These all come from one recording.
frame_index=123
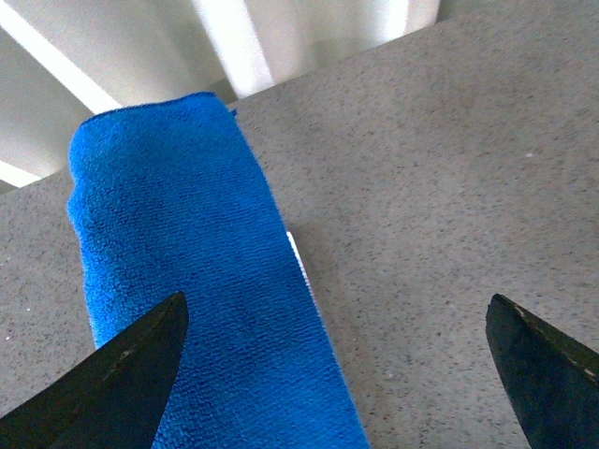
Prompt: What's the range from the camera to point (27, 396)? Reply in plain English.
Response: Roughly 32.9 centimetres from the viewpoint.

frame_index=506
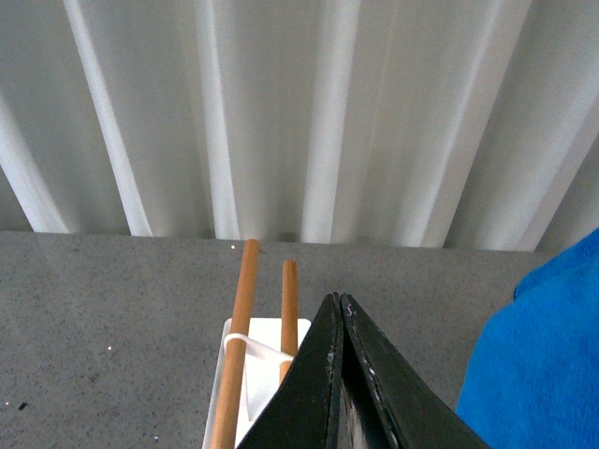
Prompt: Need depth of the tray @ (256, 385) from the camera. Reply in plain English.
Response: 38.6 centimetres from the camera.

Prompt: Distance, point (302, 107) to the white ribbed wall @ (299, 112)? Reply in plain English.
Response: 1.0 centimetres

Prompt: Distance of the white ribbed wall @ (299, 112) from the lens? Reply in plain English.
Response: Around 50.9 centimetres.

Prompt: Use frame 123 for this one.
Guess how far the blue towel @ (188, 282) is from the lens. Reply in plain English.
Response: Close to 18.2 centimetres.

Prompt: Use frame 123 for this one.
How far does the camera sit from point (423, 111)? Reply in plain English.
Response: I'd estimate 36.4 centimetres.

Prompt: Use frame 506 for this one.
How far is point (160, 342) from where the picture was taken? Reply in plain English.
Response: 43.9 centimetres.

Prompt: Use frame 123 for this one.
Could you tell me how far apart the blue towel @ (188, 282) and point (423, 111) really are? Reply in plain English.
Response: Roughly 29.0 centimetres.

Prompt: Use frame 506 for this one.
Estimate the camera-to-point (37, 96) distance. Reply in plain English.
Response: 49.4 centimetres.

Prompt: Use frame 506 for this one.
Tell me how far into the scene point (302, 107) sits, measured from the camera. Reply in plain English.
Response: That's 50.2 centimetres.

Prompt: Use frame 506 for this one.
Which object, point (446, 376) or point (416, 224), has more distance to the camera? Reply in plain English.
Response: Point (416, 224) sits farther back.

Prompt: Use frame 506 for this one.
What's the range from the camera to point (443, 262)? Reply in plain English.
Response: It's about 59.3 centimetres away.

